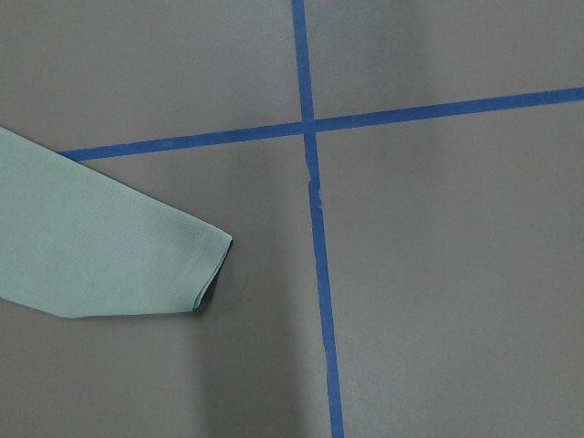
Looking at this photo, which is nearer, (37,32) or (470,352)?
(470,352)

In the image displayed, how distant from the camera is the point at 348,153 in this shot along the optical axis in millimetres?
345

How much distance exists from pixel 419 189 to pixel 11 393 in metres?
0.403

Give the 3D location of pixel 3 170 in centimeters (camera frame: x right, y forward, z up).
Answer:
(-26.0, 37.8, 4.3)

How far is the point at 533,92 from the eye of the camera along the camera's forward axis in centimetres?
32.9

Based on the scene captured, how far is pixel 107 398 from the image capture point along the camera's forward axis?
1.219ft

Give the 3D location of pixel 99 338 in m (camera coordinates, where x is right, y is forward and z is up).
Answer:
(-0.170, 0.371, -0.107)

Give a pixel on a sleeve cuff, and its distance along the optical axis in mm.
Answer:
[205,265], 359 mm

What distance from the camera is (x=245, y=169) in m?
0.355

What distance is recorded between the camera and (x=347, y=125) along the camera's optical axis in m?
0.344

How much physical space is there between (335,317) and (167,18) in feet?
0.950

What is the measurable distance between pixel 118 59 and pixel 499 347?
398 millimetres

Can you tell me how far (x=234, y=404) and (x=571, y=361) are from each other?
10.79 inches

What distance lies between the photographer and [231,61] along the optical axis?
13.94 inches

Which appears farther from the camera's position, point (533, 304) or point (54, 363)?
point (54, 363)

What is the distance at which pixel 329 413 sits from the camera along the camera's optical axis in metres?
0.351

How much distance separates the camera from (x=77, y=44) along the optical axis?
1.211 ft
